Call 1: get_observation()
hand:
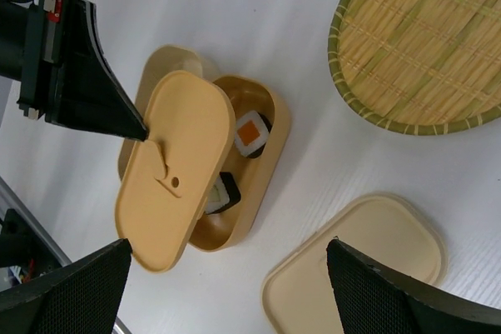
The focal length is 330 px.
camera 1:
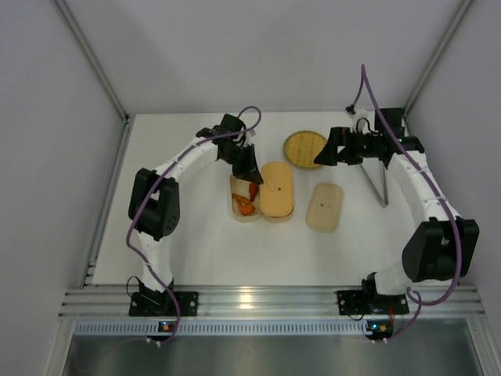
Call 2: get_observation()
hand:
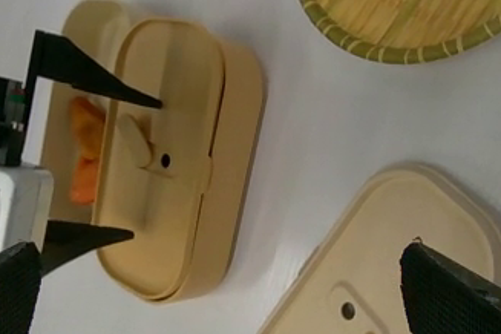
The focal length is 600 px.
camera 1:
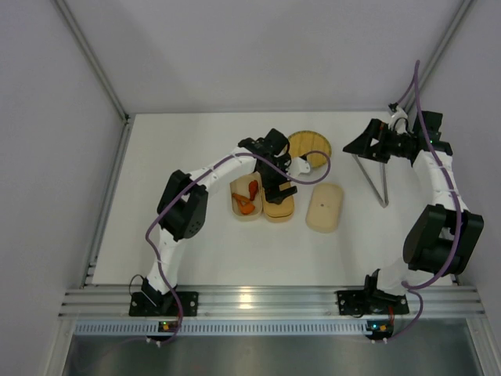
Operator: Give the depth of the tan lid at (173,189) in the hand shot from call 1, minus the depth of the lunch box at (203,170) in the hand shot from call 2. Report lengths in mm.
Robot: -77 millimetres
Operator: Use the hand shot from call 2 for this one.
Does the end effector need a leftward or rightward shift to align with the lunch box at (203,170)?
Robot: left
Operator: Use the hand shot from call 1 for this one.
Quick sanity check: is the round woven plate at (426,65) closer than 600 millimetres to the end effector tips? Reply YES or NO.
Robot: YES
